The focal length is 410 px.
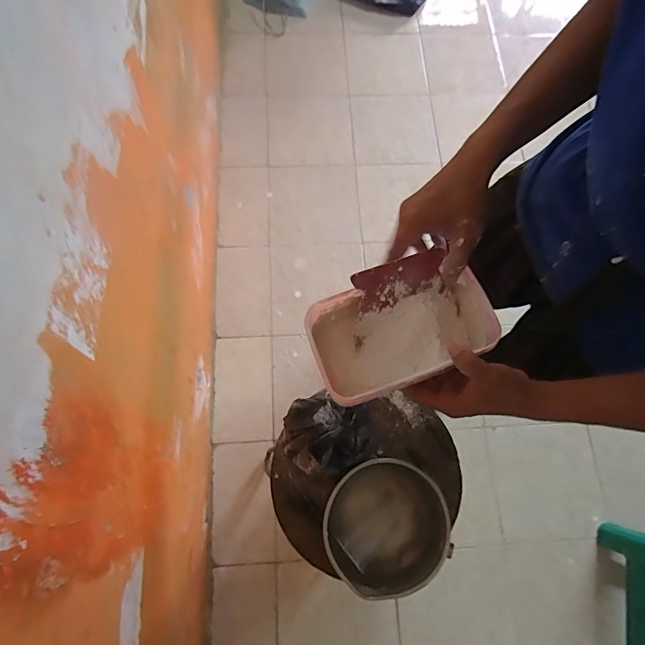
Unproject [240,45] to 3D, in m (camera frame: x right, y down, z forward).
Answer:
(-0.326, -1.095, 1.623)

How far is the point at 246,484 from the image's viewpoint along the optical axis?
3.663ft

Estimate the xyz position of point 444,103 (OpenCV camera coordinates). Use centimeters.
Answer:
(48.1, -85.9, 161.1)

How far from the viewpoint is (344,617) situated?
1.020 metres

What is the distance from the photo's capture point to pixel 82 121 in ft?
1.529

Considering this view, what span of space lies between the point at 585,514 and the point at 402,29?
74.31 inches

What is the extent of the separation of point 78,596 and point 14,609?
115mm

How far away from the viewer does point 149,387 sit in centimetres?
72.2

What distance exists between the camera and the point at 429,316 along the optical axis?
0.438 meters

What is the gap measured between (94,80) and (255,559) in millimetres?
1072

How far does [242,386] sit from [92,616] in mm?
773

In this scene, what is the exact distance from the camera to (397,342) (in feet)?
1.478

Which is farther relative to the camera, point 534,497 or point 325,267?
point 325,267

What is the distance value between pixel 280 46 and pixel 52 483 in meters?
1.750

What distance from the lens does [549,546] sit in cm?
109.5

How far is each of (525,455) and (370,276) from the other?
0.989m

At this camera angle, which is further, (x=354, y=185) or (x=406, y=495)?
(x=354, y=185)

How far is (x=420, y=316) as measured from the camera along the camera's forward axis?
442 millimetres

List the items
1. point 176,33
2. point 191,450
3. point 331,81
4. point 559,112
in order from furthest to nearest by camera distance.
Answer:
point 331,81 → point 176,33 → point 191,450 → point 559,112

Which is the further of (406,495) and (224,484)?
(224,484)

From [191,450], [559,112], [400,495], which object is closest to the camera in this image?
[559,112]

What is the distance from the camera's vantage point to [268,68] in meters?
1.562

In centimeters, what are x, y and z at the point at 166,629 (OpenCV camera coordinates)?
(-27.5, 53.9, 72.0)
